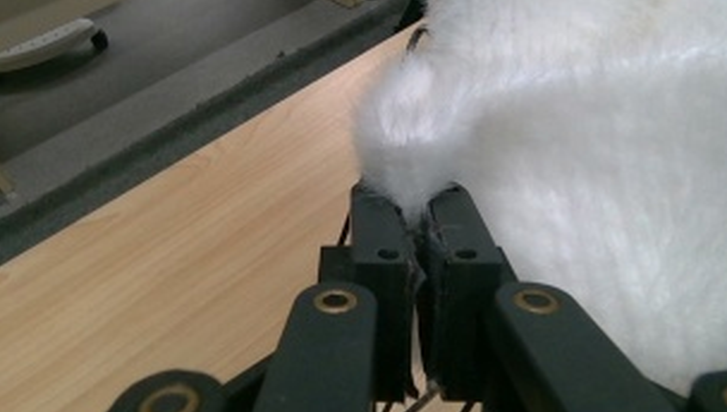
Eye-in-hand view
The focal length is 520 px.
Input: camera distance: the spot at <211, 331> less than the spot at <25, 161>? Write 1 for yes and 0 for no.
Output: 1
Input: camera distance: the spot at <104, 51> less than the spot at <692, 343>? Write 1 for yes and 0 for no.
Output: 0
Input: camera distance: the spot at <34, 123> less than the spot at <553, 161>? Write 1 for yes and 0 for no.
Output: 0
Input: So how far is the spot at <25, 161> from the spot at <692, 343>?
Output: 1559 mm
